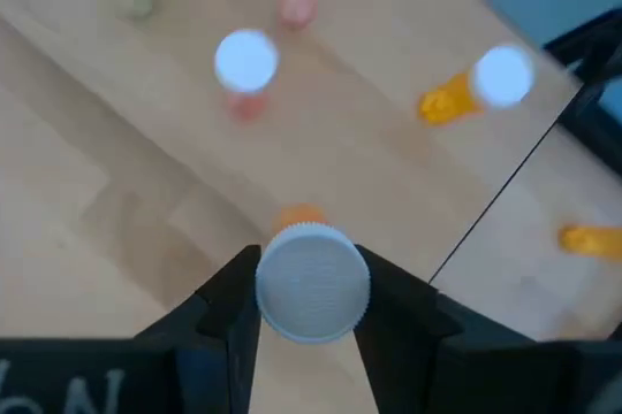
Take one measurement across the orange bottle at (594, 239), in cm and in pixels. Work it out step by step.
Real size ≈ 2.1 cm
Edge pixels: (593, 257), (595, 227)
Size in the image = √((595 − 593)² + (257 − 227)²) = 30 px
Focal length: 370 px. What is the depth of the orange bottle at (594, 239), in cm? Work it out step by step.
Depth = focal length × real size / size in the image = 370 × 2.1 / 30 = 25.9 cm
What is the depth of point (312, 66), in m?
0.216
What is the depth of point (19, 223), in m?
0.246
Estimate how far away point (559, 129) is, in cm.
27.4
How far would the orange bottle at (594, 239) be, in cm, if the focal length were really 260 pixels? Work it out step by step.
Depth = focal length × real size / size in the image = 260 × 2.1 / 30 = 18.2 cm
